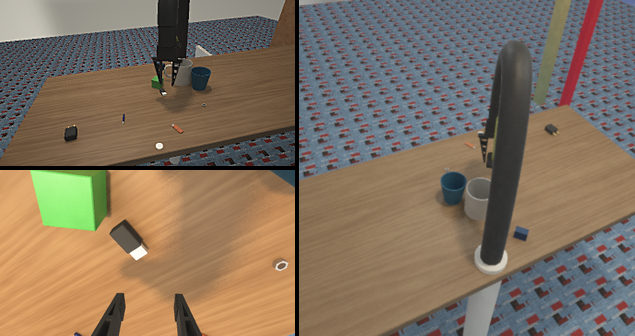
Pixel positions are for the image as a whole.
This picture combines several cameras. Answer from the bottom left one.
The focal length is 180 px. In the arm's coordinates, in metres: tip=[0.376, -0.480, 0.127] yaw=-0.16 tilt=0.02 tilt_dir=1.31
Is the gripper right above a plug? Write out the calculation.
Plug: pixel (129, 239)
Where the gripper would land: (151, 256)
Gap right in the picture: about -0.023 m
Gap up in the picture: about 0.029 m
Picture right, in the arm's axes = (cos(yaw), sin(yaw)) = (cos(-0.16), sin(-0.16)) = (0.987, -0.159)
Picture up, in the arm's axes = (-sin(yaw), cos(yaw)) = (0.159, 0.987)
Move = gap right * picture right + gap up * picture up = -0.023 * (0.987, -0.159) + 0.029 * (0.159, 0.987) = (-0.018, 0.032) m
New position = tip + move = (0.376, -0.480) + (-0.018, 0.032) = (0.358, -0.448) m
Distance to move = sqrt((-0.018)^2 + 0.032^2) = 0.037 m
Lined up (within 0.02 m)? 0.037 >= 0.02, so no
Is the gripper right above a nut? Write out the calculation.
Nut: pixel (281, 266)
Where the gripper would land: (151, 256)
Gap right in the picture: about 0.151 m
Gap up in the picture: about -0.009 m
Picture right, in the arm's axes = (cos(yaw), sin(yaw)) = (cos(-0.16), sin(-0.16)) = (0.987, -0.159)
Picture up, in the arm's axes = (-sin(yaw), cos(yaw)) = (0.159, 0.987)
Move = gap right * picture right + gap up * picture up = 0.151 * (0.987, -0.159) + (-0.009) * (0.159, 0.987) = (0.148, -0.033) m
New position = tip + move = (0.376, -0.480) + (0.148, -0.033) = (0.524, -0.513) m
Distance to move = sqrt(0.148^2 + (-0.033)^2) = 0.152 m
Lined up (within 0.02 m)? 0.152 >= 0.02, so no
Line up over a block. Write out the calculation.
Block: pixel (70, 195)
Where the gripper would land: (151, 256)
Gap right in the picture: about -0.058 m
Gap up in the picture: about 0.078 m
Picture right, in the arm's axes = (cos(yaw), sin(yaw)) = (cos(-0.16), sin(-0.16)) = (0.987, -0.159)
Picture up, in the arm's axes = (-sin(yaw), cos(yaw)) = (0.159, 0.987)
Move = gap right * picture right + gap up * picture up = -0.058 * (0.987, -0.159) + 0.078 * (0.159, 0.987) = (-0.045, 0.086) m
New position = tip + move = (0.376, -0.480) + (-0.045, 0.086) = (0.331, -0.394) m
Distance to move = sqrt((-0.045)^2 + 0.086^2) = 0.097 m
Lined up already (within 0.02 m)? 0.097 >= 0.02, so no
